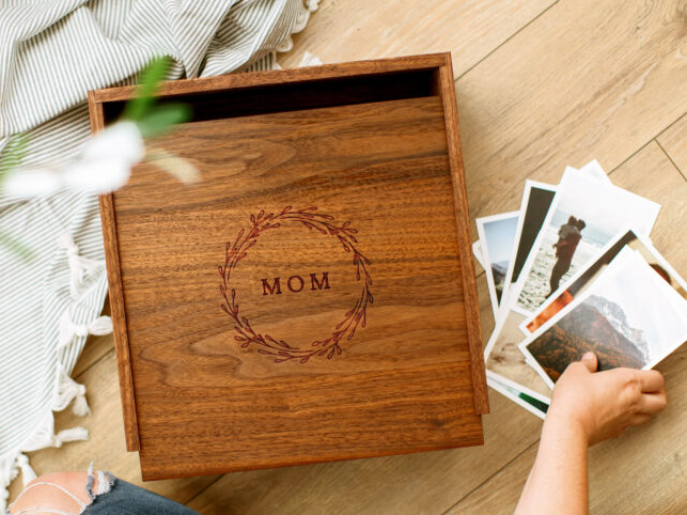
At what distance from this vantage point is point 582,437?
0.86 metres

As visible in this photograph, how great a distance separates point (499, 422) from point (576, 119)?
470mm

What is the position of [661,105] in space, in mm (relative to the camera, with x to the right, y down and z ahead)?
(472, -226, 1096)

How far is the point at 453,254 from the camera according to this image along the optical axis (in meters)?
0.87

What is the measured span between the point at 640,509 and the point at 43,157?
1.03 meters

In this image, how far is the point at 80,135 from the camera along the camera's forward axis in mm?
995

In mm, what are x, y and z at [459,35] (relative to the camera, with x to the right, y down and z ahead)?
(173, -334, 1084)

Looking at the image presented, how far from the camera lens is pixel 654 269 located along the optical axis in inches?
41.8

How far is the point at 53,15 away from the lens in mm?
960

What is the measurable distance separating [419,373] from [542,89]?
1.65 ft

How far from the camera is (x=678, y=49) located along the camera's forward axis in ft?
3.61

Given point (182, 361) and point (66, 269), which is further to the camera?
point (66, 269)

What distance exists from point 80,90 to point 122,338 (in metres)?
0.38

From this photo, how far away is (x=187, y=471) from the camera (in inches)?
32.7

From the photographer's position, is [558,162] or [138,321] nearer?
[138,321]

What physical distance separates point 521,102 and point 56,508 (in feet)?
2.91

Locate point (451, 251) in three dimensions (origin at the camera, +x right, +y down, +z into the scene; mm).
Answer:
(132, -6, 870)

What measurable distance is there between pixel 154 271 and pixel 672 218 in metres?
0.77

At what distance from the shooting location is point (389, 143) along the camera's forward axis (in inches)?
34.0

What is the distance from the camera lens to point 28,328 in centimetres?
99
